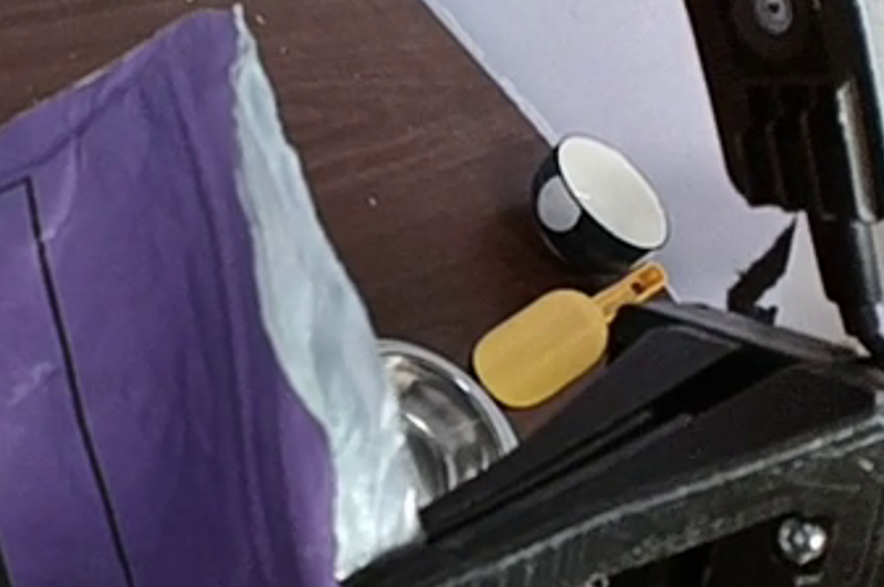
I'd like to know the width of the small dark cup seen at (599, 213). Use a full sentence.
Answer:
The small dark cup seen at (599, 213) is roughly 4.1 inches across.
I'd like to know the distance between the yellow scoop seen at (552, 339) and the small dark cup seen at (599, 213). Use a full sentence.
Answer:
The actual distance between the yellow scoop seen at (552, 339) and the small dark cup seen at (599, 213) is close to 4.7 inches.
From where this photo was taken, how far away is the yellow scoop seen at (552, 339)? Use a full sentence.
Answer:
In this image, the depth of the yellow scoop seen at (552, 339) is roughly 22.5 inches.
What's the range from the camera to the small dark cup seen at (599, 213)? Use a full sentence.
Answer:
From the viewpoint of this photo, the small dark cup seen at (599, 213) is 24.6 inches away.
